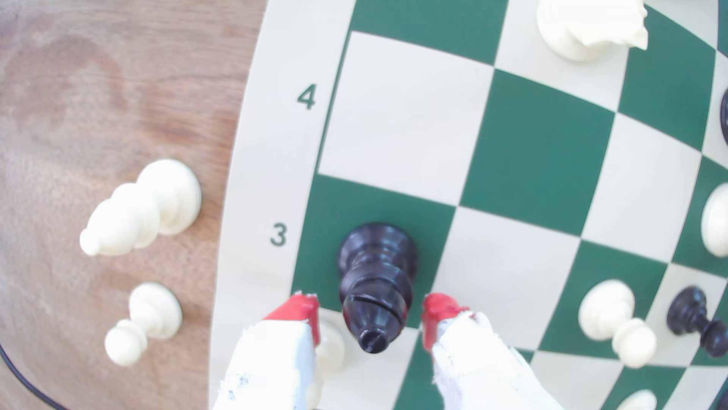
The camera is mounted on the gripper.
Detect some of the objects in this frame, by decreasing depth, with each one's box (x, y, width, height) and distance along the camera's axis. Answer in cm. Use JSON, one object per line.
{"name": "white chess pawn", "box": [306, 318, 39, 92], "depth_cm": 12.8}
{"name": "white chess pawn", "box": [105, 282, 77, 84], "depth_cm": 12.2}
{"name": "black chess pawn", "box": [667, 286, 61, 71], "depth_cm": 11.9}
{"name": "white chess pawn", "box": [578, 279, 78, 90], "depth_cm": 11.8}
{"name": "green and white chessboard", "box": [210, 0, 518, 410], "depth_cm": 11.7}
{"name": "black chess pawn", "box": [338, 223, 79, 130], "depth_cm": 10.9}
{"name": "white chess pawn", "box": [80, 159, 121, 97], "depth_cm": 10.8}

